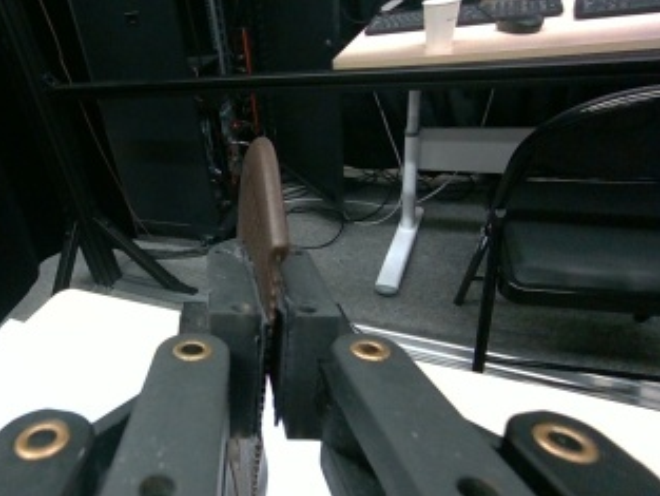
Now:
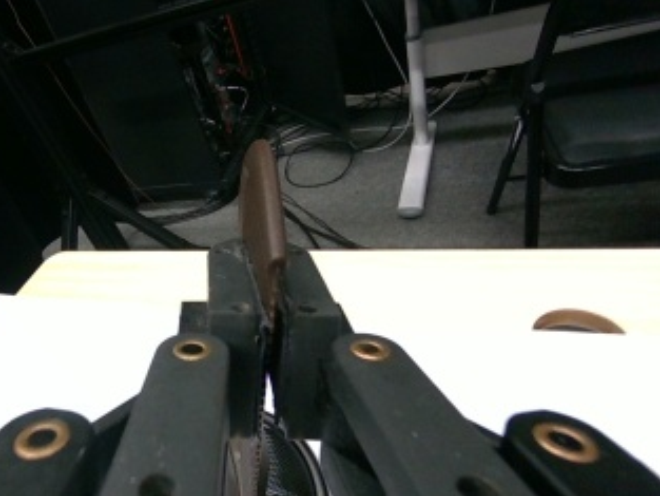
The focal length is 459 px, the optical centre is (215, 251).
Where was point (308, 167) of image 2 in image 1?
[301, 228]
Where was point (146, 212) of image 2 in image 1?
[142, 243]
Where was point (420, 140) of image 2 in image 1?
[406, 223]
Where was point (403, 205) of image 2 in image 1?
[381, 282]
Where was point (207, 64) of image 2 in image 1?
[224, 117]
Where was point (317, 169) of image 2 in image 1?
[309, 232]
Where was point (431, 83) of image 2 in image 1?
[423, 173]
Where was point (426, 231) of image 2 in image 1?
[398, 310]
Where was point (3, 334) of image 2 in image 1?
[12, 358]
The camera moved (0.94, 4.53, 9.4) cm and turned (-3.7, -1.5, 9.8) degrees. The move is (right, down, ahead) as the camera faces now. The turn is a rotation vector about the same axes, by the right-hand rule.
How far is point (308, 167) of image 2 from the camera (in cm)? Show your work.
In image 1: (301, 228)
Lens distortion: small
Without the rotation = (301, 228) rotated by (3.7, 1.5, -9.8) degrees = (306, 183)
Shift in y = 183 - 167 = 16 px
Pixels from centre = 183 - 251 = -68 px
Depth = (focal length * move down - pixels from centre * move ahead) / shift = (459 * 4.53 - (-68) * 9.4) / 16 = (2079.27 - (-639.2)) / 16 = 2718.47 / 16 = 169.9 cm
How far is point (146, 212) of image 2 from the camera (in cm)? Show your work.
In image 1: (142, 243)
Lens distortion: small
Without the rotation = (142, 243) rotated by (3.7, 1.5, -9.8) degrees = (151, 225)
Shift in y = 225 - 212 = 13 px
Pixels from centre = 225 - 251 = -26 px
Depth = (focal length * move down - pixels from centre * move ahead) / shift = (459 * 4.53 - (-26) * 9.4) / 13 = (2079.27 - (-244.4)) / 13 = 2323.67 / 13 = 178.7 cm
